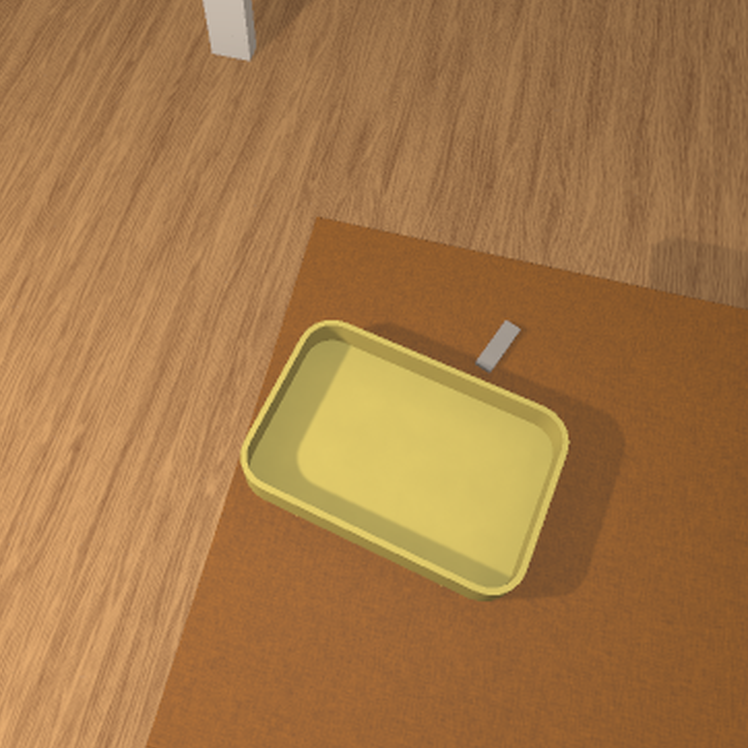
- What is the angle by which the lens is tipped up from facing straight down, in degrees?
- about 23 degrees
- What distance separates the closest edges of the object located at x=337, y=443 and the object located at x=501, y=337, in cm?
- about 3.8 cm
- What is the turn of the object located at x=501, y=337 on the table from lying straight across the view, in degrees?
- about 55 degrees
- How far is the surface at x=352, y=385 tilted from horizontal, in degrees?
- about 0 degrees
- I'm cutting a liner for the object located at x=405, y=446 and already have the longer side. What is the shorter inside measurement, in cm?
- about 22.7 cm
